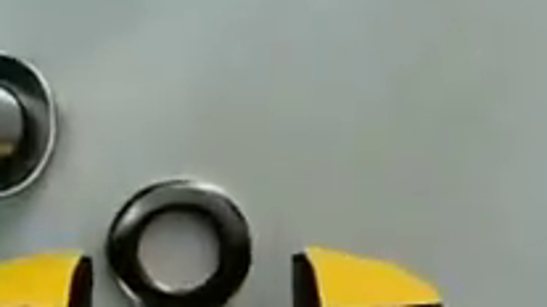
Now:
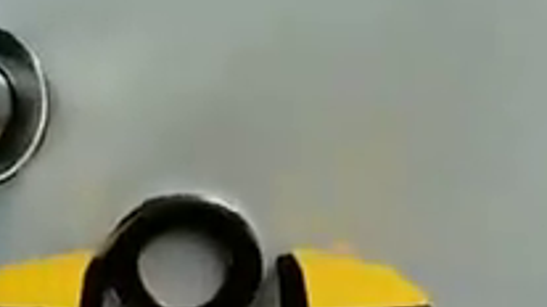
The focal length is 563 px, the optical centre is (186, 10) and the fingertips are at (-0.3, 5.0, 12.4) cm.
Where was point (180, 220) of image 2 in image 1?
[173, 203]
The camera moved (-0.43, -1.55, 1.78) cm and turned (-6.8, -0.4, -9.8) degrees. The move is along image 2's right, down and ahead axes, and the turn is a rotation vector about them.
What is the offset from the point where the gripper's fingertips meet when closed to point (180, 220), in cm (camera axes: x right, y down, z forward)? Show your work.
Same point in image 1: (173, 203)
Lens distortion: small
Without the rotation = (173, 203) rotated by (6.8, 0.4, 9.8) degrees = (151, 127)
Shift in y = 127 - 220 = -93 px
Pixels from centre = 127 - 10 = 117 px
Depth = (focal length * move down - pixels from centre * move ahead) / shift = (563 * (-1.55) - 117 * 1.78) / (-93) = (-872.65 - 208.26) / (-93) = -1080.91 / (-93) = 11.6 cm
Right of the camera ~ -0.1 cm
Down from the camera ~ 4.5 cm
From the fingertips = (right, down, depth) - fingertips = (-0.1, 4.5, 11.6) - (-0.3, 5.0, 12.4) = (0.2, -0.5, -0.8) cm
Between the fingers? yes
